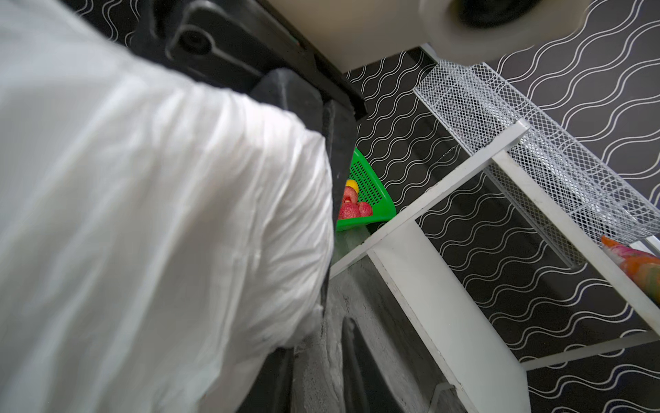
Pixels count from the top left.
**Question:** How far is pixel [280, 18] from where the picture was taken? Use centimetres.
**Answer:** 8.2 centimetres

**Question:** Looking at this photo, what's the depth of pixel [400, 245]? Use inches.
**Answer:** 14.2 inches

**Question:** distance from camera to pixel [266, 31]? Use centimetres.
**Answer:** 7.2 centimetres

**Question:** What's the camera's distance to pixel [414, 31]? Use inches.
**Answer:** 3.1 inches

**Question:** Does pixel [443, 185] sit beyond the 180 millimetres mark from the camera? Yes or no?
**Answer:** yes

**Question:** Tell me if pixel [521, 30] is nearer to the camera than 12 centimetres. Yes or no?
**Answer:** yes

